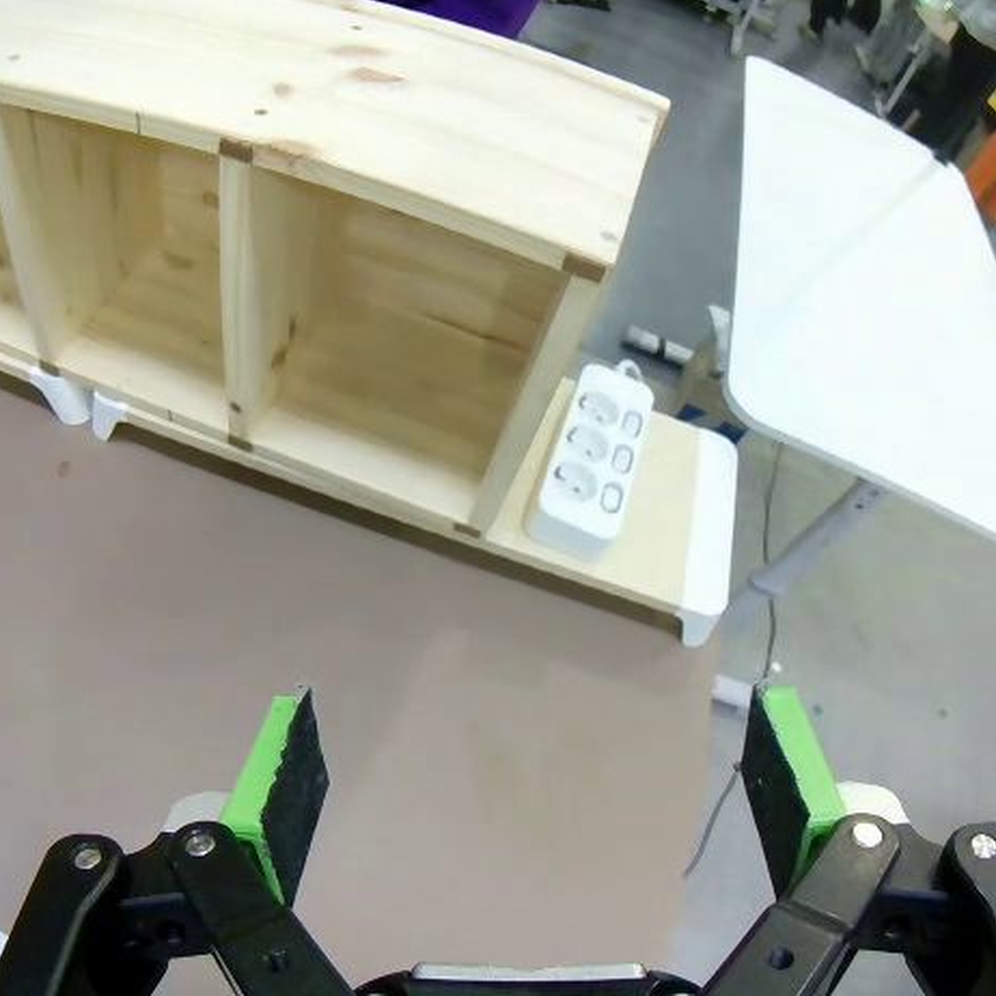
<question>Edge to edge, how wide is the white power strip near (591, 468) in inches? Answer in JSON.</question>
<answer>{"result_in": 2.8}</answer>
